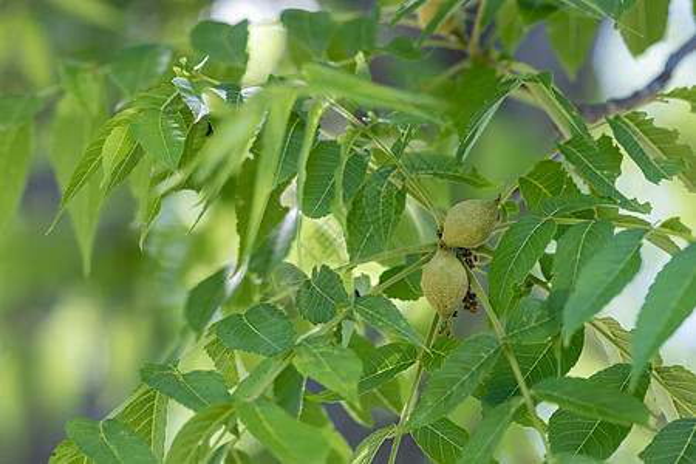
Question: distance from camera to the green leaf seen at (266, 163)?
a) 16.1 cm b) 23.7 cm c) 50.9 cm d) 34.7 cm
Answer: c

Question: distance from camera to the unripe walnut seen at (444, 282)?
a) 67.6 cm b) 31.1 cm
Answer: a

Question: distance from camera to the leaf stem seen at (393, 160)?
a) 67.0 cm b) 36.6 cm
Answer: a

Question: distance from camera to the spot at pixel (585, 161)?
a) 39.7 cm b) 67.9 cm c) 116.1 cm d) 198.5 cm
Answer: b

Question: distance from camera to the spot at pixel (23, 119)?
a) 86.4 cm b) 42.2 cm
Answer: a

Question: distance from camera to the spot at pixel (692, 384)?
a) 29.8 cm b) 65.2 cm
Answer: b

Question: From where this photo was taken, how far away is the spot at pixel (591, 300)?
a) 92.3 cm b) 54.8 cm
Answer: b

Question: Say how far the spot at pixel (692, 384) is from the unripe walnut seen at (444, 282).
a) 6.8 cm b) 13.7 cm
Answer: b

